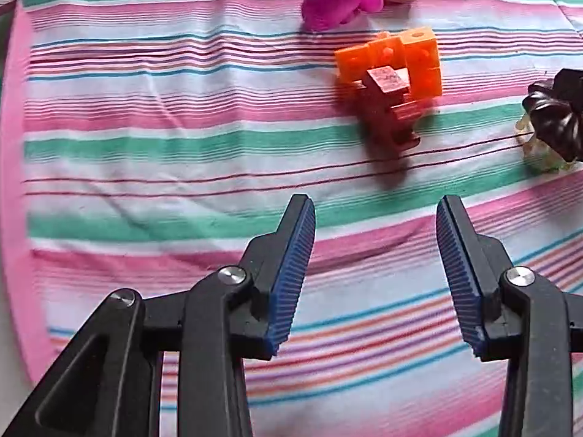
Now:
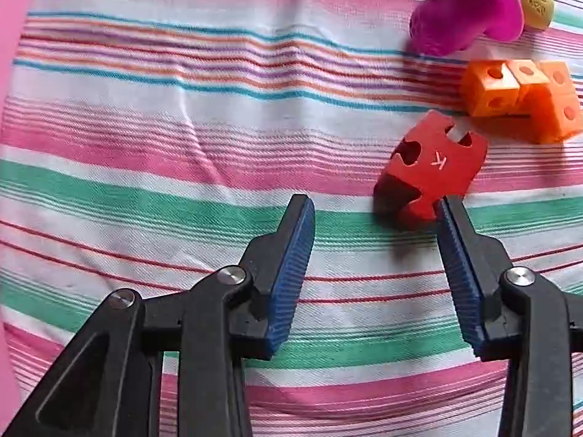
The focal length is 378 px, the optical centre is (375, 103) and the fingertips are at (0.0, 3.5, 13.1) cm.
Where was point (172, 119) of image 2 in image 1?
[145, 94]
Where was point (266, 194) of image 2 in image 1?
[211, 129]
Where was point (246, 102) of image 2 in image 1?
[193, 77]
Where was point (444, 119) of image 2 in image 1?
[332, 71]
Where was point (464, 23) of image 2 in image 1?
[341, 5]
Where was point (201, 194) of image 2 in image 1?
[169, 135]
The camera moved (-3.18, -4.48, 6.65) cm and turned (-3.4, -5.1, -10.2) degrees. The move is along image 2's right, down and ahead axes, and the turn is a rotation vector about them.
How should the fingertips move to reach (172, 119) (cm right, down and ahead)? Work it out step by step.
In image 1: (145, 94)
Lens distortion: too large to triangulate
Estimated depth ≈ 13.1 cm
Right of the camera ≈ -7.8 cm
Down from the camera ≈ 0.6 cm
From the fingertips = (right, down, depth) − fingertips = (-7.8, 0.6, 13.1) − (0.0, 3.5, 13.1) = (-7.8, -2.9, 0.0) cm
Would the fingertips close on that exact spot? no
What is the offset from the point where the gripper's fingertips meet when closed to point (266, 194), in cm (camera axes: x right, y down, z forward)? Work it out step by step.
In image 1: (211, 129)
Lens distortion: small
Without the rotation = (211, 129) rotated by (3.4, 5.1, 10.2) degrees = (249, 81)
Shift in y = 81 − 194 = -113 px
Pixels from centre = 81 − 103 = -22 px
Depth = (focal length × move down − pixels from centre × move ahead) ÷ shift = (378 × (-4.48) − (-22) × 6.65) ÷ (-113) = (-1693.44 − (-146.3)) ÷ (-113) = -1547.14 ÷ (-113) = 13.7 cm
Right of the camera ≈ -4.1 cm
Down from the camera ≈ 3.4 cm
From the fingertips = (right, down, depth) − fingertips = (-4.1, 3.4, 13.7) − (0.0, 3.5, 13.1) = (-4.1, -0.1, 0.6) cm
Would the fingertips close on that exact spot? maybe
